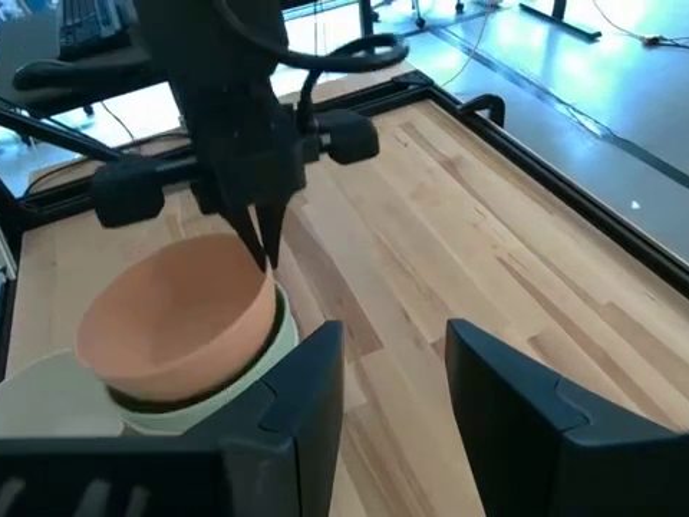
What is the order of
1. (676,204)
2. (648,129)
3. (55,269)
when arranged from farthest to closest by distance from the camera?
1. (648,129)
2. (676,204)
3. (55,269)

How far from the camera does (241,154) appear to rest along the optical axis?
0.29 metres

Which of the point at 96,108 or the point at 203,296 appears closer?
the point at 203,296

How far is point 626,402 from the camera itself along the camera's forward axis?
1.409 ft

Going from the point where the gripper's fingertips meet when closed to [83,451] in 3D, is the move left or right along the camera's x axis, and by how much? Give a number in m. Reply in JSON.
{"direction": "left", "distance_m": 0.033}

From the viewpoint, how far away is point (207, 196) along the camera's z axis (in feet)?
1.04

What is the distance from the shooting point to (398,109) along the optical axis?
2.819ft

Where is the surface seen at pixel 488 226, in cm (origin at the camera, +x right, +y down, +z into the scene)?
(19.3, -4.3, 61.7)

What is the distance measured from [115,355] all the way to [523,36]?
135.52 inches

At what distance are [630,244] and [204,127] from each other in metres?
0.52

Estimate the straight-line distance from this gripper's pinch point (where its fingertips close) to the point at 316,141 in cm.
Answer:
23.7

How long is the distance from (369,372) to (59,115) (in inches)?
36.65

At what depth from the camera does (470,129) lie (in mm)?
785

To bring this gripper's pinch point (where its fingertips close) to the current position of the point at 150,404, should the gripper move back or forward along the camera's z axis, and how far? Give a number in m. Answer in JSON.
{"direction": "forward", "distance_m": 0.225}

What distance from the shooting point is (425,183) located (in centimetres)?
69.8

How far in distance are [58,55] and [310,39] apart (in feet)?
8.00

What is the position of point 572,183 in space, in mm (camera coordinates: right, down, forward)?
(318, -105, 641)

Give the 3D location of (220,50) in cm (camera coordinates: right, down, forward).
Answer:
(-6.8, -11.4, 25.7)

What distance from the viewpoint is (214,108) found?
0.28 metres

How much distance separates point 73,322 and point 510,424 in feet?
2.08

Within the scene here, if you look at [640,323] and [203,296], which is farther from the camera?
[640,323]

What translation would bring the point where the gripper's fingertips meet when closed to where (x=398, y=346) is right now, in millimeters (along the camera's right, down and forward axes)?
(45, 77, 395)

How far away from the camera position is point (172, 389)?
31.7 cm

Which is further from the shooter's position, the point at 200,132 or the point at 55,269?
the point at 55,269

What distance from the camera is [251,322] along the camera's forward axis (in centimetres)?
33.2

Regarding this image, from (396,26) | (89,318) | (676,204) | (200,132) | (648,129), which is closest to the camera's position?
(200,132)

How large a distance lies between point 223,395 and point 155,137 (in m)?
0.70
